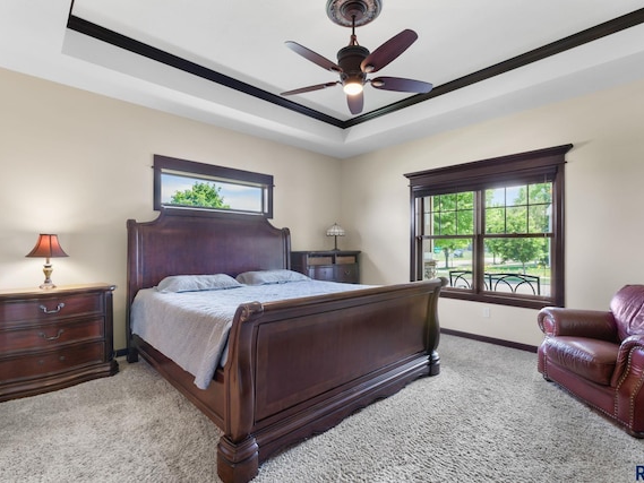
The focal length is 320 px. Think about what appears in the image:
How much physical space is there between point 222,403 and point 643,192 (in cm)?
404

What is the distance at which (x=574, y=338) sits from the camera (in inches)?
104

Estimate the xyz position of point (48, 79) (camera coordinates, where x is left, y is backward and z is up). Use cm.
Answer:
(265, -316, 157)

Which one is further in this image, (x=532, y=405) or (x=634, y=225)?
(x=634, y=225)

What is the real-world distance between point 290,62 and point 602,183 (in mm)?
3411

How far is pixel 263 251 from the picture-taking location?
4563 millimetres

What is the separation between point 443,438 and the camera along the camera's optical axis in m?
2.05

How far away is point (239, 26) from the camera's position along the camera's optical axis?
2.80 metres

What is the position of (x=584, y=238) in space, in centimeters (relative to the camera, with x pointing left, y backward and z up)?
(-276, -339, 4)

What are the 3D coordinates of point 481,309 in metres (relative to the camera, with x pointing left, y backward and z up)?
(-2.05, -4.16, -0.87)

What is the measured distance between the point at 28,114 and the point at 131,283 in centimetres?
184

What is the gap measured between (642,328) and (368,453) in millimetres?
2378

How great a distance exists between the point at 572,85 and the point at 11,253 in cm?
554

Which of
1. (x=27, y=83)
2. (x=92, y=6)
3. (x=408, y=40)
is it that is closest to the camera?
(x=408, y=40)

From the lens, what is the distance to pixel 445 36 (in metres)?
2.91

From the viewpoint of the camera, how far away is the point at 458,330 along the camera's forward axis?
438 centimetres

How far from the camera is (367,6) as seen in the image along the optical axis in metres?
2.40

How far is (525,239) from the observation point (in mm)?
3945

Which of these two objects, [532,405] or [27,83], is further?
[27,83]

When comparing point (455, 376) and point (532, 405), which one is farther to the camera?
point (455, 376)

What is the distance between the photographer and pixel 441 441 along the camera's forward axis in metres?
2.01

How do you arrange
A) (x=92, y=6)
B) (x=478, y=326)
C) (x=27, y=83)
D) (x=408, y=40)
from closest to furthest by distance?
(x=408, y=40), (x=92, y=6), (x=27, y=83), (x=478, y=326)

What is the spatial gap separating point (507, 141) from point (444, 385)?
116 inches
